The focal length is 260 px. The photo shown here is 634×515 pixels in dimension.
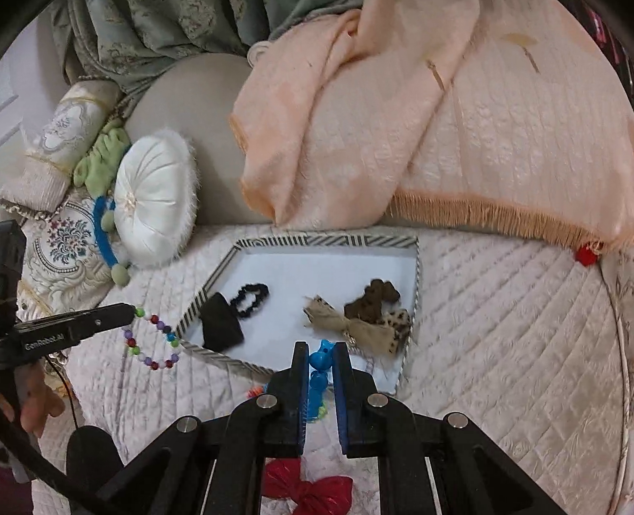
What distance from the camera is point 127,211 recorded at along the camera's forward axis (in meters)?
0.579

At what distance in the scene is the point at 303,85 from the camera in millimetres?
376

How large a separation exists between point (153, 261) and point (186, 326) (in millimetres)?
333

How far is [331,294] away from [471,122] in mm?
320

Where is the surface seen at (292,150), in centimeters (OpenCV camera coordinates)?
(-4.2, -18.8, 42.3)

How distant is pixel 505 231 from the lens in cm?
33.6

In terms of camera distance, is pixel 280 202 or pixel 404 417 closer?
pixel 404 417

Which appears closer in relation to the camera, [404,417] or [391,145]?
[404,417]

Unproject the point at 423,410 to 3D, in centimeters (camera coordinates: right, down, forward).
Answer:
(10.6, 14.7, 20.7)

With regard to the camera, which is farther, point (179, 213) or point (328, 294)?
point (179, 213)

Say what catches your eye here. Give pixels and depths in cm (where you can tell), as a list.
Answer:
- multicoloured bead bracelet (153, 344)
- red bow (307, 493): 15.2 cm

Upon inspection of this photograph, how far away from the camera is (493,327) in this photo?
0.246 meters

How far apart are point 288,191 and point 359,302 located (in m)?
0.270

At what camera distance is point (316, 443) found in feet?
0.686

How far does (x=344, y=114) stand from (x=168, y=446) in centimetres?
44.0

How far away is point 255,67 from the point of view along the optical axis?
43.4cm

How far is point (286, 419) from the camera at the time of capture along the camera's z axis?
0.063m

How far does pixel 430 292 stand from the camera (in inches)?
12.38
